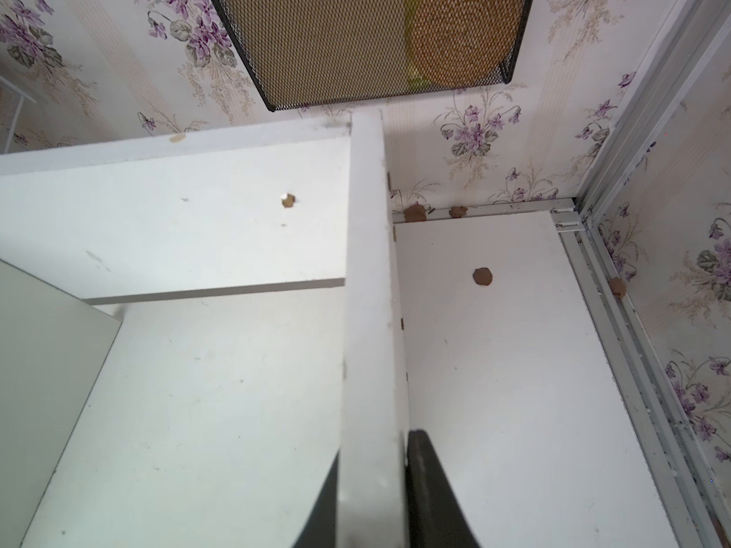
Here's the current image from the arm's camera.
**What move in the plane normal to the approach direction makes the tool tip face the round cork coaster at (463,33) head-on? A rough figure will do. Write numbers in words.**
Seven centimetres right / fifteen centimetres up.

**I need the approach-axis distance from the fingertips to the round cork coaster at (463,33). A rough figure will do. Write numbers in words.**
Twenty-eight centimetres.

